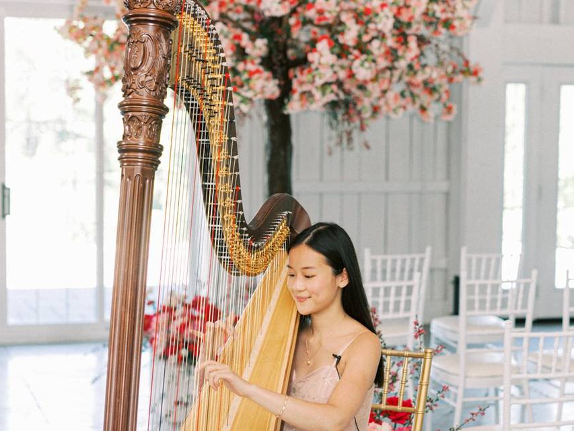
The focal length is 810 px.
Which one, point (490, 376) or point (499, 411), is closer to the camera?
point (490, 376)

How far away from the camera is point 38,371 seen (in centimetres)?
518

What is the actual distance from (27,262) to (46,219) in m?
0.35

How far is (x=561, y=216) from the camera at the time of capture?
6902 millimetres

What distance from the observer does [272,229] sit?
2.03 metres

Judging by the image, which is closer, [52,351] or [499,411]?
[499,411]

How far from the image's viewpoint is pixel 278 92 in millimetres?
4102

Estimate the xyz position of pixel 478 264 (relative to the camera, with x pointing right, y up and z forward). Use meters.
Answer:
(1.58, -0.40, 6.64)

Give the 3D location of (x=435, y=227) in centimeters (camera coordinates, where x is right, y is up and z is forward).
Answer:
(124, -10, 672)

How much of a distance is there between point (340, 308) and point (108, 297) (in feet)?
14.6

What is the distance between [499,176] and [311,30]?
305 cm

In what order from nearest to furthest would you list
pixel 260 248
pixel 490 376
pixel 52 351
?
pixel 260 248
pixel 490 376
pixel 52 351

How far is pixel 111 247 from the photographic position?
628 cm

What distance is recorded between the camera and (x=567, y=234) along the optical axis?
6924 mm

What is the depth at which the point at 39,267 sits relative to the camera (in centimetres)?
608

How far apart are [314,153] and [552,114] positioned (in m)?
2.10

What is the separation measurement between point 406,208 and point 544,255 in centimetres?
128

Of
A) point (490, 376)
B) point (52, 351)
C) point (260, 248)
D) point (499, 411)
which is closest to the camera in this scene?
point (260, 248)

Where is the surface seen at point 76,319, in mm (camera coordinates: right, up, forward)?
(-1605, -792, 6181)

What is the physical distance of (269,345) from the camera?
80.9 inches

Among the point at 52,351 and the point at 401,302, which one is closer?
the point at 401,302

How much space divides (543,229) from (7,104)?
4419 mm

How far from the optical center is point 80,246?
617 cm
